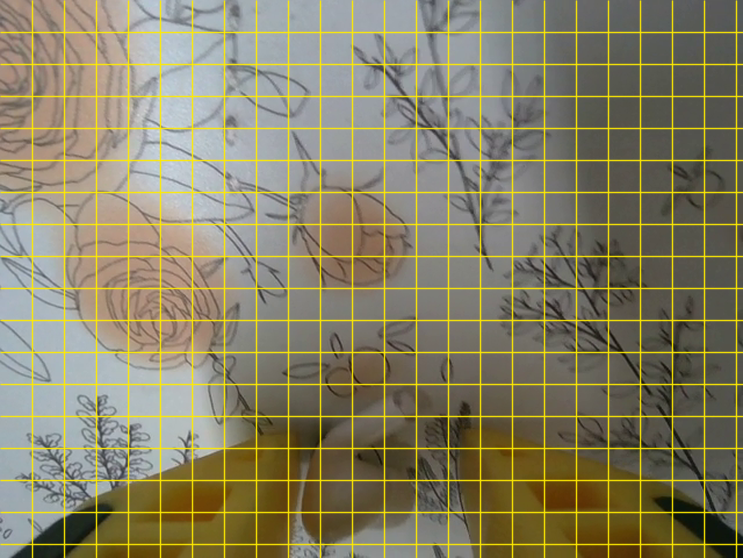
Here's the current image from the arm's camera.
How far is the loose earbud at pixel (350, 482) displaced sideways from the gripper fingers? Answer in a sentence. To line the gripper up with the loose earbud at pixel (350, 482), it needs to move 0.006 metres left.
